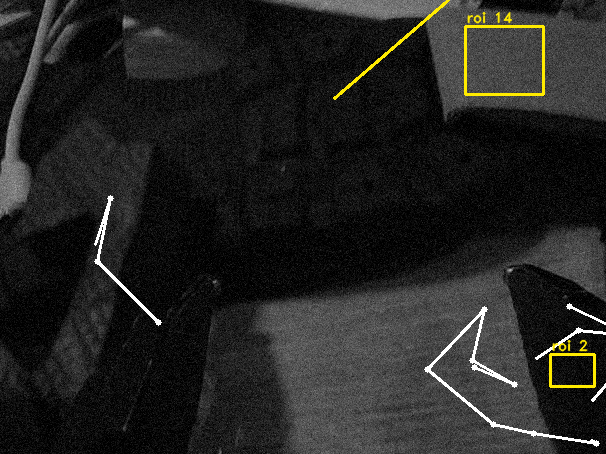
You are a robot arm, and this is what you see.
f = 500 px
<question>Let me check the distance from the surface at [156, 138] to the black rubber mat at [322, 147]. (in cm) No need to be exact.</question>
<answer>Taking depth into account, the surface at [156, 138] and the black rubber mat at [322, 147] are 5 cm apart.</answer>
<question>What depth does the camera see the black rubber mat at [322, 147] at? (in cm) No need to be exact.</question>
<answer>From where the picture was taken, the black rubber mat at [322, 147] is about 15 cm away.</answer>
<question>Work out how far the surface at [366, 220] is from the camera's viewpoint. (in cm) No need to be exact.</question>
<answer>The camera sees the surface at [366, 220] at a depth of 14 cm.</answer>
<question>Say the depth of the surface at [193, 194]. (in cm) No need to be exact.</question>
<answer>Looking through the camera, the surface at [193, 194] is about 14 cm away.</answer>
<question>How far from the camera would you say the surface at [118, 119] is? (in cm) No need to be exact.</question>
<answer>Along the camera's viewing axis, the surface at [118, 119] is 16 cm out.</answer>
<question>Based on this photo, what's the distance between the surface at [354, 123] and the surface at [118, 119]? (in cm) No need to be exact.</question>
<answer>The segment joining the surface at [354, 123] and the surface at [118, 119] has a length of 8 cm.</answer>
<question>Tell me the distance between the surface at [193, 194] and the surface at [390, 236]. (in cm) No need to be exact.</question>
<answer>The vector from the surface at [193, 194] to the surface at [390, 236] has a length of 6 cm.</answer>
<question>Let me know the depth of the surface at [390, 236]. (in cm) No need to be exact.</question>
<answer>The surface at [390, 236] has a depth from the camera of 15 cm.</answer>
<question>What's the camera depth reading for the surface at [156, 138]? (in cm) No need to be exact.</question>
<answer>The depth of the surface at [156, 138] is 16 cm.</answer>
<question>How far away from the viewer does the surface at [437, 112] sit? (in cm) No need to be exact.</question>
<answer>The distance between the lens and the surface at [437, 112] is 15 cm.</answer>
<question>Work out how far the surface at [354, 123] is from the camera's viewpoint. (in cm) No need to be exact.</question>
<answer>The surface at [354, 123] has a depth from the camera of 15 cm.</answer>
